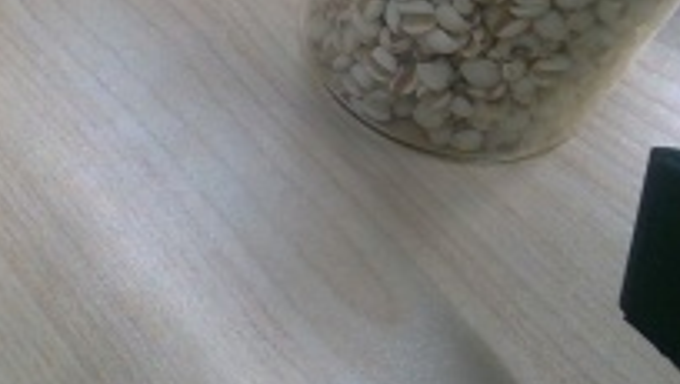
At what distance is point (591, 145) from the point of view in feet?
0.43

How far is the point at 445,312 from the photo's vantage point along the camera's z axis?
0.11 m

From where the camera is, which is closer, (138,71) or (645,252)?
(645,252)

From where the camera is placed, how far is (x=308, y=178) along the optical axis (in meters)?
0.12

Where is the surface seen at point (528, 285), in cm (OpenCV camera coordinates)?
(2.7, 1.4, 11.7)

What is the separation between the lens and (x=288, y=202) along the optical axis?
11.6 centimetres

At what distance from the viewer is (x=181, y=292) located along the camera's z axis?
105 mm

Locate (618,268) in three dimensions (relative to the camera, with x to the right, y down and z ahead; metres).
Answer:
(0.042, 0.011, 0.121)

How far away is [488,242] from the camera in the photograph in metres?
0.12

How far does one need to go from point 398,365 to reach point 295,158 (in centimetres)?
3.6

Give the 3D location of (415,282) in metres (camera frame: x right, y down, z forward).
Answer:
(0.011, 0.013, 0.113)

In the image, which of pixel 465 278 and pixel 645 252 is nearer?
pixel 645 252

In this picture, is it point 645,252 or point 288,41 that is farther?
point 288,41

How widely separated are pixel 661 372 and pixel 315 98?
0.07 meters

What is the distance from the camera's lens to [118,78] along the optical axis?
0.12 metres

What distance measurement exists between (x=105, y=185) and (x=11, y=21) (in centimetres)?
4.1

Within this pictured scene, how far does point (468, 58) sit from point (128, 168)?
0.06 meters

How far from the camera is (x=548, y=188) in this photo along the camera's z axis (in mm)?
126

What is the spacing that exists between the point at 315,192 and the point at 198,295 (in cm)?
2.6

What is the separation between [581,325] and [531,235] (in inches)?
0.59

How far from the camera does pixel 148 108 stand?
12.0 cm
